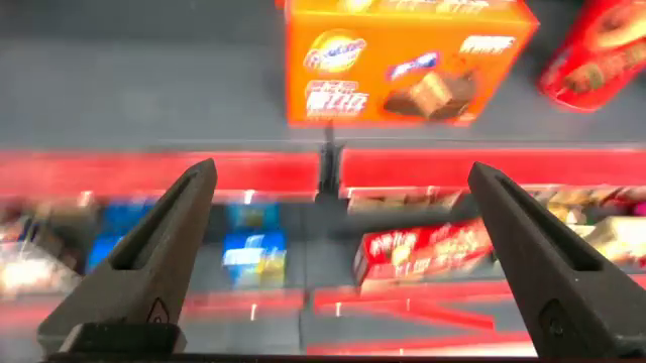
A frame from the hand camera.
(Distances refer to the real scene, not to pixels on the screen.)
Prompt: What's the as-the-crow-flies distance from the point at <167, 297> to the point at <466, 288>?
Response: About 63.6 centimeters

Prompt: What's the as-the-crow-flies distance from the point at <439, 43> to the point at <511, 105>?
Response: About 13.7 centimeters

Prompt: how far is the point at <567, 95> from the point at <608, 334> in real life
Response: About 34.4 centimeters

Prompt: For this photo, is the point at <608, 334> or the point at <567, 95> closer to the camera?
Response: The point at <608, 334>

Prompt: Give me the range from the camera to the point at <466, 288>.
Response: About 61.5 centimeters

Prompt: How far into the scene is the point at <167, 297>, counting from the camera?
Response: About 8.5 centimeters

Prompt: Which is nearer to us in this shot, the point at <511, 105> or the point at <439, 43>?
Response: The point at <439, 43>

